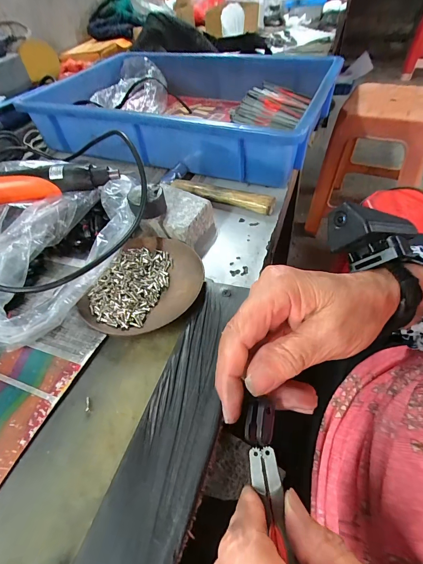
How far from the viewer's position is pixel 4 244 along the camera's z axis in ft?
0.970

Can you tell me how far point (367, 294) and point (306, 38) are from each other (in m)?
1.027

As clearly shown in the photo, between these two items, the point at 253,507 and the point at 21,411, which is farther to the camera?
the point at 21,411

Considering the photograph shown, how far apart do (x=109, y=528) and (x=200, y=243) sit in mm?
246

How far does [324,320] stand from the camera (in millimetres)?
167

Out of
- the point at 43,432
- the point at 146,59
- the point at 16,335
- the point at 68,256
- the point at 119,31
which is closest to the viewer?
the point at 43,432

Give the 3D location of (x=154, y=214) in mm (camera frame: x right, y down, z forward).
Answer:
(-59, -70, 324)

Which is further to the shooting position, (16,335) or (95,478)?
(16,335)

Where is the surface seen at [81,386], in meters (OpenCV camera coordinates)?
(-0.098, 0.079, 0.234)

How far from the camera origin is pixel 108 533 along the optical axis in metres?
0.169

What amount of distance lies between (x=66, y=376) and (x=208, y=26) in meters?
1.193

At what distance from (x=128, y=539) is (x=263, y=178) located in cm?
36.7

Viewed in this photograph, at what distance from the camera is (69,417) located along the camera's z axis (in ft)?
0.721

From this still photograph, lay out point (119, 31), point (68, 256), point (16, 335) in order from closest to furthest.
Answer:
point (16, 335)
point (68, 256)
point (119, 31)

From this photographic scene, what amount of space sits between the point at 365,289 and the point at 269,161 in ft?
0.770

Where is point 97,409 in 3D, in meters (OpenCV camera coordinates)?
(-0.082, 0.092, 0.224)

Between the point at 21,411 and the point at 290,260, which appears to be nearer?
the point at 21,411

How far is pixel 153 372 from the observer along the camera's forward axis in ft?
0.790

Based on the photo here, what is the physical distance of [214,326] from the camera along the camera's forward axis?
0.834 ft

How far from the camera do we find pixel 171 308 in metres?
0.268

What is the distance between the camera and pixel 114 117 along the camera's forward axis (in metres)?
0.401

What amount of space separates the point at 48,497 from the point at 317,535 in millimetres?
158

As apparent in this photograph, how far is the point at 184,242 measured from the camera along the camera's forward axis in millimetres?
314
